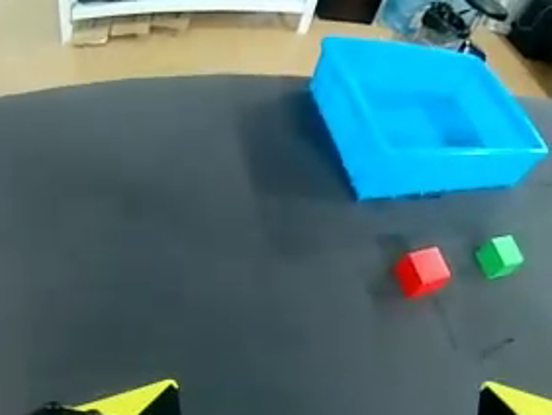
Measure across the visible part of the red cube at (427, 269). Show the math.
Physical size ≈ 4.2 cm
Edge pixels: (399, 281), (446, 262)
Apparent size = √((446 - 399)² + (281 - 262)²) = 51 px
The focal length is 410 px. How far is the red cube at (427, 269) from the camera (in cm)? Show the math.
Depth = focal length × physical size / apparent size = 410 × 4.2 / 51 = 33.8 cm
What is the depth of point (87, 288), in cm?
25.7
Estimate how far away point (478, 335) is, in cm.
33.5
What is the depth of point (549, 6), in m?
2.151
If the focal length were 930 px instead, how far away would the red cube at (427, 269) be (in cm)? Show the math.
Depth = focal length × physical size / apparent size = 930 × 4.2 / 51 = 76.6 cm
